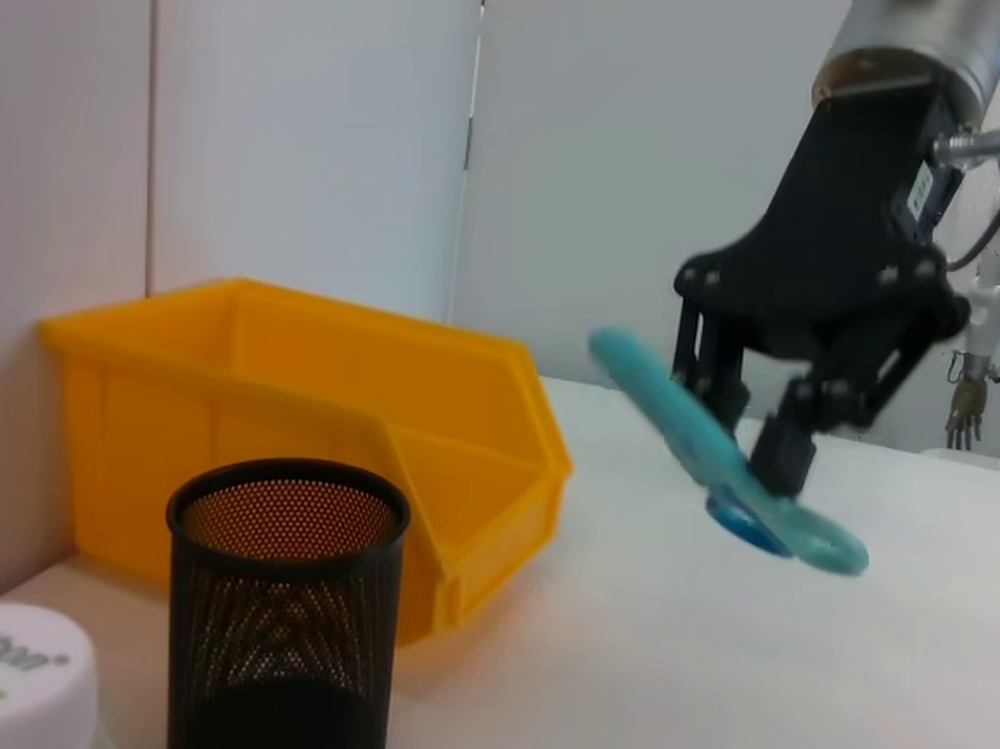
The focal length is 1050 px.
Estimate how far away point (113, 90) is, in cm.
48.6
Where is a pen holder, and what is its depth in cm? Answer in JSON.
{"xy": [284, 630], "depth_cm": 34.1}
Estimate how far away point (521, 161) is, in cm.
88.1
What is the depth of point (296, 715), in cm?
35.2
